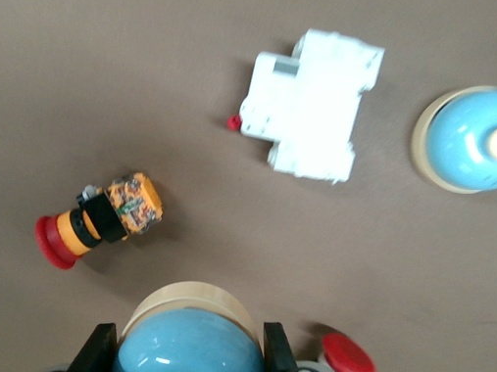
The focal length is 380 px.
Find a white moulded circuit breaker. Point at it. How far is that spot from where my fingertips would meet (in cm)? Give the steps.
Where the fingertips would meet: at (188, 339), depth ≈ 16.4 cm
White moulded circuit breaker: at (300, 106), depth ≈ 20.9 cm
Forward = object depth - fingertip depth = 20.9 - 16.4 = 4.5 cm
Right of the fingertips ≈ 5.8 cm
Down from the fingertips ≈ -11.2 cm
Distance = √(forward² + right² + down²) = √(4.5² + 5.8² + (-11.2)²) = 13.4 cm
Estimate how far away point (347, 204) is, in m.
0.25
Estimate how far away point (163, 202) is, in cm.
25.9
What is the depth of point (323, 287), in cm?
26.5
